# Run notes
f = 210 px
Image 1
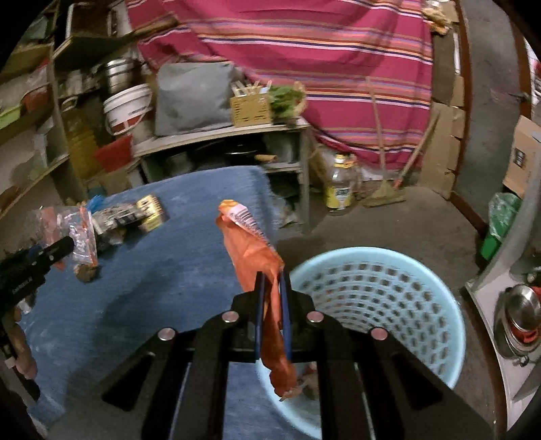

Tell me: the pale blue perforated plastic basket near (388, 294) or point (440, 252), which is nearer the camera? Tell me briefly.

Going with the pale blue perforated plastic basket near (388, 294).

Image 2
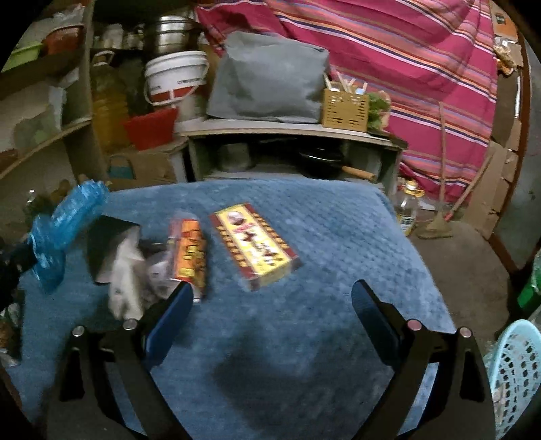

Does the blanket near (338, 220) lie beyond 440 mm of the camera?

No

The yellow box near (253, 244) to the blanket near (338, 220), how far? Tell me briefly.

Around 129 mm, point to point.

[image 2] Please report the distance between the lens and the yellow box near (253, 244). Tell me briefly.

Estimated at 227 mm.

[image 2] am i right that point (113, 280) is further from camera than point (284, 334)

No

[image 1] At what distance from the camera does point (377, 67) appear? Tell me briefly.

It's about 892 mm away.

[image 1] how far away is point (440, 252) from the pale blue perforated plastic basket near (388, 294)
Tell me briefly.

Somewhere around 896 mm.

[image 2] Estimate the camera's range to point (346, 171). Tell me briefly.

Close to 637 mm.

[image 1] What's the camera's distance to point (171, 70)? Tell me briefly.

I'd estimate 685 mm.

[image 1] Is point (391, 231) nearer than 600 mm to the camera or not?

No

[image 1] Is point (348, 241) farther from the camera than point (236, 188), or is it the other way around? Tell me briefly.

Point (348, 241) is the more distant one.

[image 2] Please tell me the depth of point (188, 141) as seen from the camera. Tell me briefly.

Point (188, 141) sits about 651 mm away.

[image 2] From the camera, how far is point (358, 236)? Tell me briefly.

It's roughly 254 mm from the lens.

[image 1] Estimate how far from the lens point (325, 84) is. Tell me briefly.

Depth: 975 mm.

